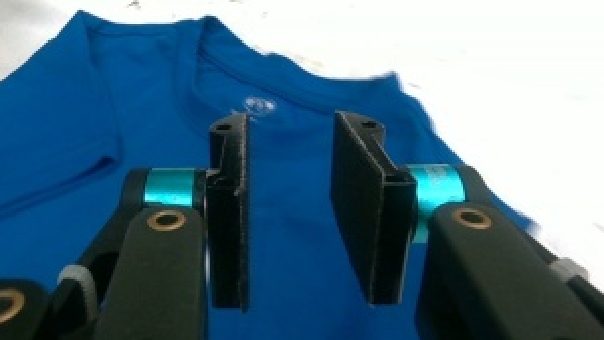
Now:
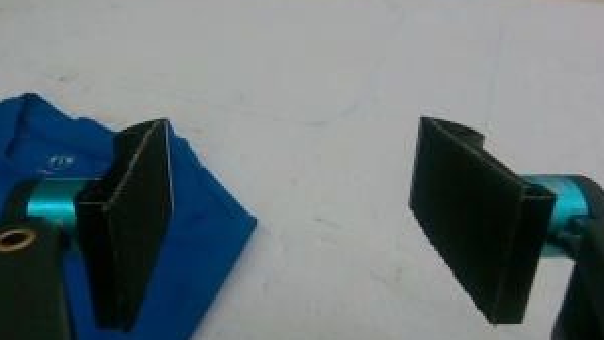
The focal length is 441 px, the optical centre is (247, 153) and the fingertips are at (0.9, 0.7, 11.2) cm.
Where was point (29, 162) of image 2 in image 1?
[220, 101]
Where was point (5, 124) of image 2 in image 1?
[185, 51]
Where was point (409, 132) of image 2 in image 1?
out of view
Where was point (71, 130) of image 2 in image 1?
[261, 66]
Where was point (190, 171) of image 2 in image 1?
[427, 140]
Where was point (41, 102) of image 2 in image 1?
[220, 27]
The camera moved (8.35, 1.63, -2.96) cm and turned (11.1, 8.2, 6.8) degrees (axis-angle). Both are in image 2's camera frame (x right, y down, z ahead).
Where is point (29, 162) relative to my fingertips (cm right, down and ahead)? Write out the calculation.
Match in image 1: (220, 101)
Lens distortion: small
Without the rotation = (220, 101) rotated by (-11.1, -8.2, -6.8) degrees = (155, 194)
Disparity in x = 155 - 29 = 126 px
Pixels from centre = 155 - 247 = -92 px
Depth = (focal length × move right - pixels from centre × move ahead) / disparity = (441 × 8.35 - (-92) × (-2.96)) / 126 = (3682.35 - 272.32) / 126 = 3410.03 / 126 = 27.1 cm
Right of the camera = (x - centre x) × depth / focal length = (29 - 247) × 27.1 / 441 = -13.4 cm
Down from the camera = (y - centre y) × depth / focal length = (162 - 153) × 27.1 / 441 = 0.6 cm
From the fingertips = (right, down, depth) - fingertips = (-13.4, 0.6, 27.1) - (0.9, 0.7, 11.2) = (-14.3, -0.1, 15.9) cm
Would closing now pinch that exact spot? no
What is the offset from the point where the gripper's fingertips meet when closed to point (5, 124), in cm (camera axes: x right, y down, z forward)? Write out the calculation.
Match in image 1: (185, 51)
Lens distortion: small
Without the rotation = (185, 51) rotated by (-11.1, -8.2, -6.8) degrees = (114, 148)
Disparity in x = 114 - 5 = 109 px
Pixels from centre = 114 - 247 = -133 px
Depth = (focal length × move right - pixels from centre × move ahead) / disparity = (441 × 8.35 - (-133) × (-2.96)) / 109 = (3682.35 - 393.68) / 109 = 3288.67 / 109 = 30.2 cm
Right of the camera ≈ -16.8 cm
Down from the camera ≈ -2.0 cm
From the fingertips = (right, down, depth) - fingertips = (-16.8, -2.0, 30.2) - (0.9, 0.7, 11.2) = (-17.7, -2.7, 19.0) cm
Would closing now pinch that exact spot? no
